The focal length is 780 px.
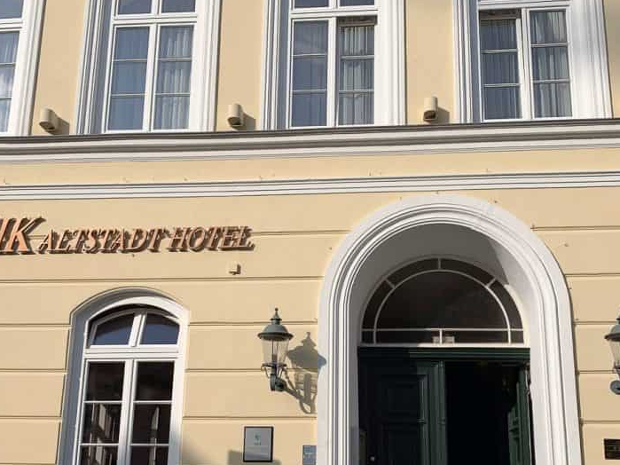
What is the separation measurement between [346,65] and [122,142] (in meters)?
2.52

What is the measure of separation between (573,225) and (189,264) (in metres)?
3.78

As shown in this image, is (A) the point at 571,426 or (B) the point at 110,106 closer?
(A) the point at 571,426

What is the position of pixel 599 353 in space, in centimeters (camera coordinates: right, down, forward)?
(267, 112, 718)

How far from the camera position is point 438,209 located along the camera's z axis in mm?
7723

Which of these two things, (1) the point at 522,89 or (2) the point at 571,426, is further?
(1) the point at 522,89

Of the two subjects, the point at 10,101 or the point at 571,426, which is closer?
the point at 571,426

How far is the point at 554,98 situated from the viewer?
27.0 ft

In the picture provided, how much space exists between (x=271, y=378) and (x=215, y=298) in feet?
3.32

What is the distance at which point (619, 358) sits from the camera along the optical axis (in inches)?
278

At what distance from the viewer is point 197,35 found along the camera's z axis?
866cm

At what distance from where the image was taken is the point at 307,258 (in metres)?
7.72

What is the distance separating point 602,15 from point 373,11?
7.78 ft

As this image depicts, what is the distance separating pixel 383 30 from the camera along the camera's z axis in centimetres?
852

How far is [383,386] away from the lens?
799cm

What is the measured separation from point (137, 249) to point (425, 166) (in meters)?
3.01

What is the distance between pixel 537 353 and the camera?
7.52 meters

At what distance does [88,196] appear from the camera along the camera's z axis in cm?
810

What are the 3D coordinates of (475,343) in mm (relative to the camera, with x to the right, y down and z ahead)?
(1716, 1153, 8045)

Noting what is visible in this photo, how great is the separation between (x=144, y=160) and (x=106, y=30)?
175cm

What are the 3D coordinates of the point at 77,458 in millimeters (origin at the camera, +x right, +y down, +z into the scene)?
(-2254, 2189, 7455)
